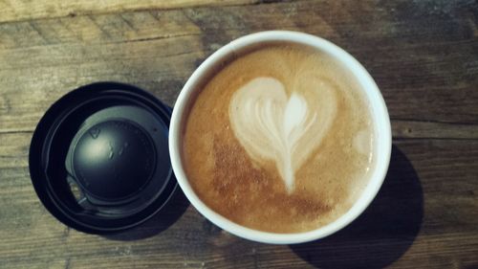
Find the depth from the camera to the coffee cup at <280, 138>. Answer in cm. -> Approximately 35 centimetres.
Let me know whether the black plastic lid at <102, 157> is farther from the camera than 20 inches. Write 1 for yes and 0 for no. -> 0
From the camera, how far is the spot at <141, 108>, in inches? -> Approximately 15 inches.
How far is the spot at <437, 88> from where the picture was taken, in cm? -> Approximately 39 centimetres.
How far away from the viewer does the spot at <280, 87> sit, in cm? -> Approximately 35 centimetres.
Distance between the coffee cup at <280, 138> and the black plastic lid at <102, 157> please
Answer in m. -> Approximately 0.09 metres.
